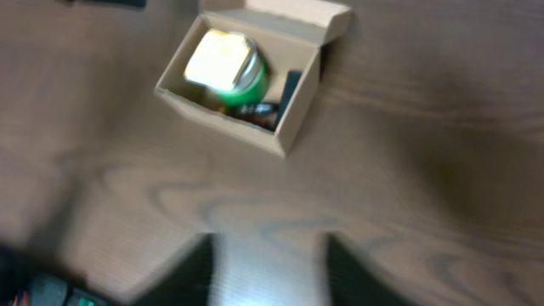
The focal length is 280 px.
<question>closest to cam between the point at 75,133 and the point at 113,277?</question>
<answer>the point at 113,277</answer>
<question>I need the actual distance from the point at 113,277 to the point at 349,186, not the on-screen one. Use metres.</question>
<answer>about 0.382 metres</answer>
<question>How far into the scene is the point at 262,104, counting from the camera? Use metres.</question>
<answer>about 0.449 metres</answer>
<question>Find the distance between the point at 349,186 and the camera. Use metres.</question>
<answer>about 0.399 metres</answer>
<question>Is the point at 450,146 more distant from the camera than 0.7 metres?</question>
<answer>no</answer>
